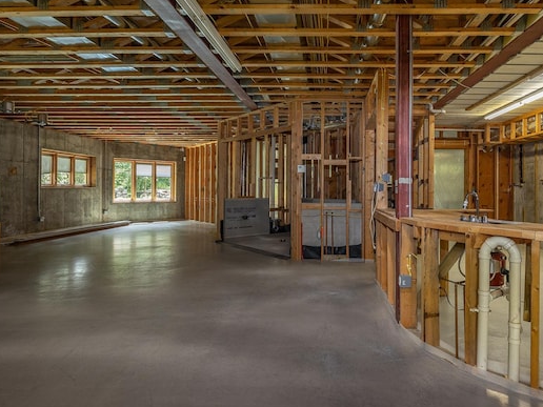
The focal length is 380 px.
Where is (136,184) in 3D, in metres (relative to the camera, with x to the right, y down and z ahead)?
(-4.85, -0.69, 13.99)

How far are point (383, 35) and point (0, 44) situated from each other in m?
4.76

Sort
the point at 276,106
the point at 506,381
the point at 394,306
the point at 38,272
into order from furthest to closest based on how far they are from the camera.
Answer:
the point at 276,106 → the point at 38,272 → the point at 394,306 → the point at 506,381

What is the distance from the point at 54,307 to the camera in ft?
13.2

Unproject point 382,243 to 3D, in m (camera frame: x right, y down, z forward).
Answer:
(1.28, 0.46, 4.26)

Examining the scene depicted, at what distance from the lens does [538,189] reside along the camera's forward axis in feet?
24.5

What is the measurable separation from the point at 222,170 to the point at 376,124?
470 centimetres

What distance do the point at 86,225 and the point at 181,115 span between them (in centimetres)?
546

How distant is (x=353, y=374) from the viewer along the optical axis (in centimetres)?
245

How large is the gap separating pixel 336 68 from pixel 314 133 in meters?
3.57

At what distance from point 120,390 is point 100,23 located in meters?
3.91

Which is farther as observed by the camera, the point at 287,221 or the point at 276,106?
the point at 287,221

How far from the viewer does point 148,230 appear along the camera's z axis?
11309 millimetres

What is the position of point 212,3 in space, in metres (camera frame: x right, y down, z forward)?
(-0.56, -1.91, 3.65)

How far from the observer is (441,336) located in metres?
3.14

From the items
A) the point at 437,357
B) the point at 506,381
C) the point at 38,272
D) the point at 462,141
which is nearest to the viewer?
the point at 506,381

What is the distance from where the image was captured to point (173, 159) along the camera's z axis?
1480 centimetres

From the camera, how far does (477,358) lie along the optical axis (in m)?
2.40

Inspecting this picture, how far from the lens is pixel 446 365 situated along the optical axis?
2.53 metres

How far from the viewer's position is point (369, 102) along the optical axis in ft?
19.3

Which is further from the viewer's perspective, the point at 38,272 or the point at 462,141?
the point at 462,141

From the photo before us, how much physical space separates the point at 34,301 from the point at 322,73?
472 cm

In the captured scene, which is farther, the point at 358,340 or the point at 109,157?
the point at 109,157
